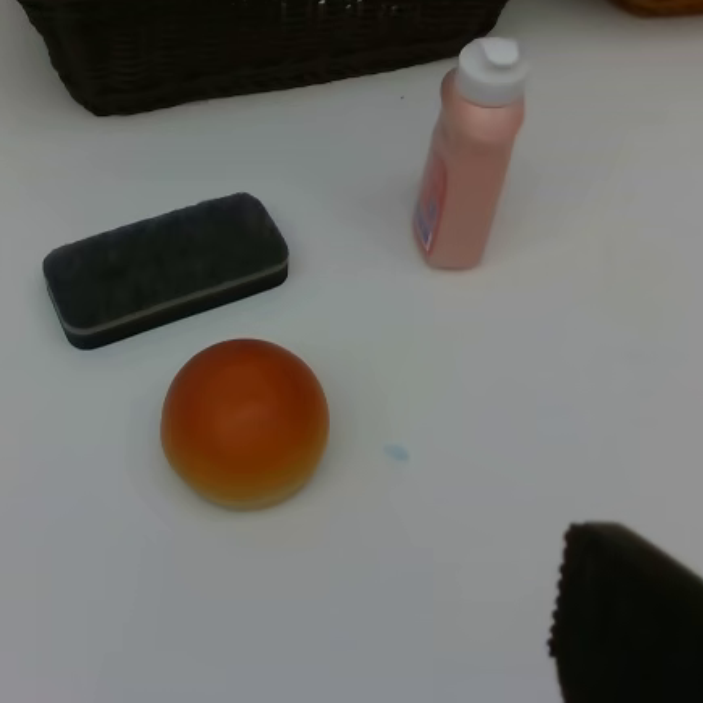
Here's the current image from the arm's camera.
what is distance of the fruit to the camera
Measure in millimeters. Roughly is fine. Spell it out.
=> Three hundred seventy-seven millimetres.
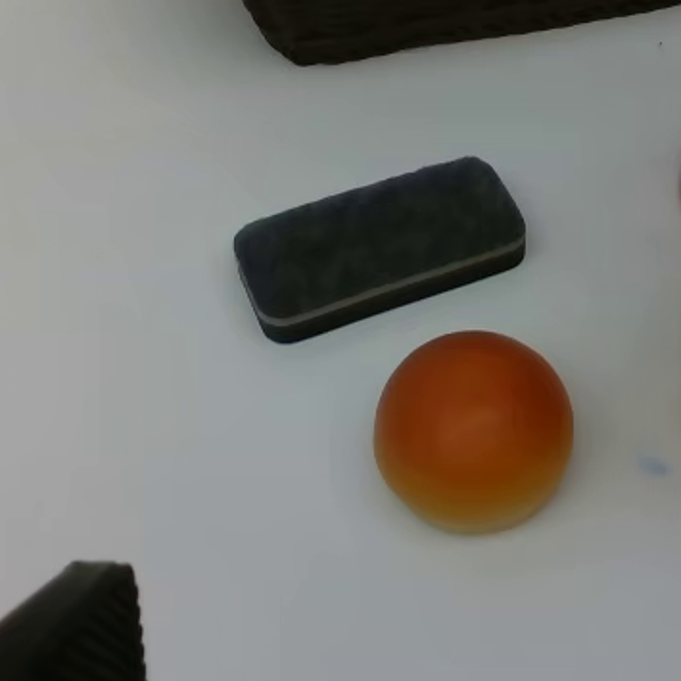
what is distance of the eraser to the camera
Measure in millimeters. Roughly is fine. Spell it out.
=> Four hundred fifty-seven millimetres.
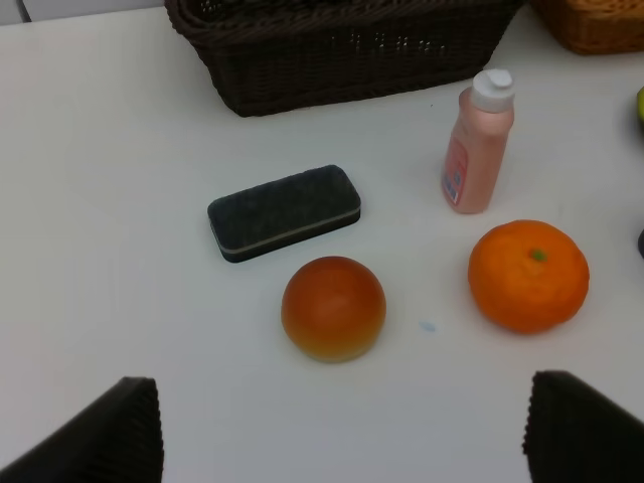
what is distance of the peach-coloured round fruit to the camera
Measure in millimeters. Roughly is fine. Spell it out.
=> Three hundred thirty-eight millimetres.
